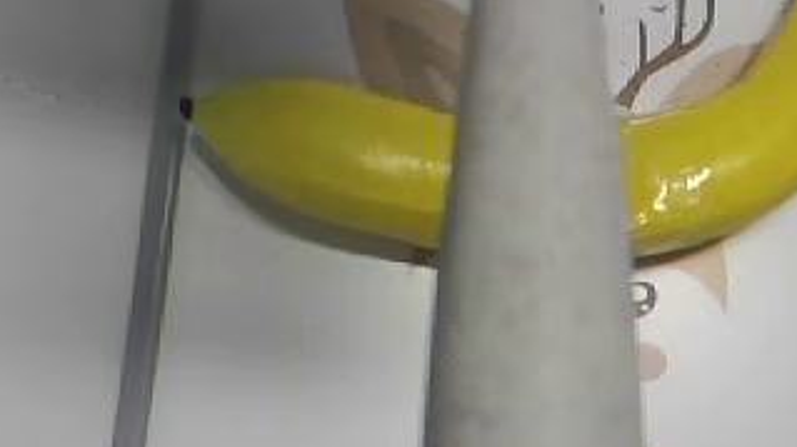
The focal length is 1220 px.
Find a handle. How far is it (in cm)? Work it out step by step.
Pixel: (535, 295)
Edges: (430, 372), (638, 372)
Span in the image = 638 − 430 = 208 px
Real span ≈ 1.7 cm
Depth = focal length × real span / span in the image = 1220 × 1.7 / 208 = 10.0 cm
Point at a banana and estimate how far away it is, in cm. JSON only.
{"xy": [740, 158], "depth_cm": 31.6}
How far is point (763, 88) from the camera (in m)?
0.322
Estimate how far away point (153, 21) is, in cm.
33.2
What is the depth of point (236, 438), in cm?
31.9
